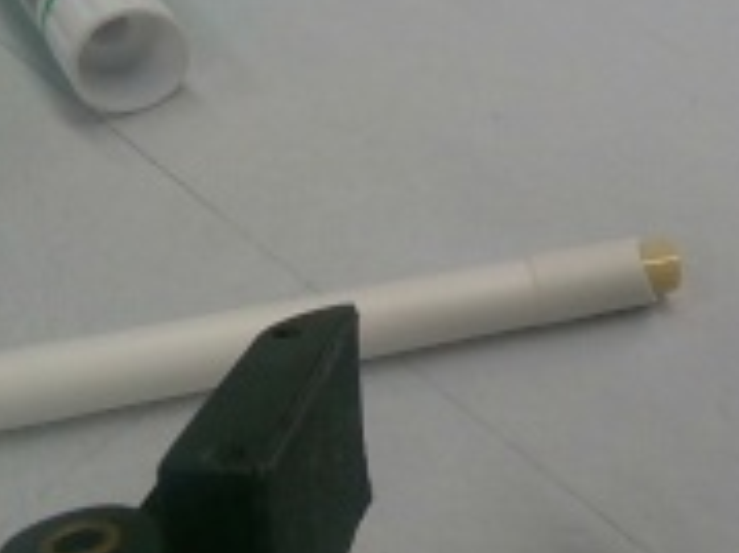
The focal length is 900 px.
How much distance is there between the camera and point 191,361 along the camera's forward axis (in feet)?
0.507

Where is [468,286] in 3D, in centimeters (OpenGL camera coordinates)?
(1.8, -0.2, -15.8)

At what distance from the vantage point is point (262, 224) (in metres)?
0.186

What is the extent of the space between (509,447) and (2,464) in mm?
83

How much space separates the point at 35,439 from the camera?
159 millimetres

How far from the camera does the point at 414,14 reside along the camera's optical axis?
0.740 ft

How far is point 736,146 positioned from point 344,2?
0.103 metres

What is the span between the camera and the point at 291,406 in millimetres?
78

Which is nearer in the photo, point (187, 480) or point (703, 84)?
point (187, 480)

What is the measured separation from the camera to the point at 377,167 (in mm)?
194

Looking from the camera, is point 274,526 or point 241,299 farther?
point 241,299

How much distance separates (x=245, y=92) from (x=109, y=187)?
38mm

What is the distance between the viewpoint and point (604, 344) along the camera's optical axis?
0.530 feet

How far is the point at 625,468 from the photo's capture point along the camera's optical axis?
0.146 meters

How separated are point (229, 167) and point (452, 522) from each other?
0.302ft

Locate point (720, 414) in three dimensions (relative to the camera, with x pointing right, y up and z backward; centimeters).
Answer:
(6.2, -2.4, -15.1)
